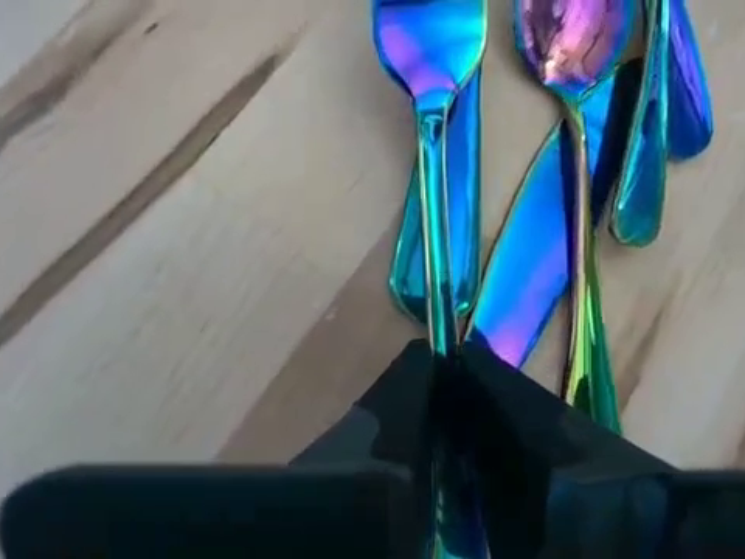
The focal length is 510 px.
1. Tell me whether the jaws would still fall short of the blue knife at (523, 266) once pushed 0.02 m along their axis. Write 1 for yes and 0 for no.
0
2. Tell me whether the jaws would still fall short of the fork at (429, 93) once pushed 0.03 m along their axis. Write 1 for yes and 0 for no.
0
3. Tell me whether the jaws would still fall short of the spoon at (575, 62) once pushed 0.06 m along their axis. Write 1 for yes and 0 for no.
0
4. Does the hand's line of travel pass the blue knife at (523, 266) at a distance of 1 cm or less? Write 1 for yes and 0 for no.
0
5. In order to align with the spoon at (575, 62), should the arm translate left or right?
Right, that's it.
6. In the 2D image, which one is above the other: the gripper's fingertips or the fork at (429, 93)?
In the 2D image, the fork at (429, 93) is above the gripper's fingertips.
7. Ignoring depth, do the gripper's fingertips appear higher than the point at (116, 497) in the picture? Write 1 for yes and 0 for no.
1.
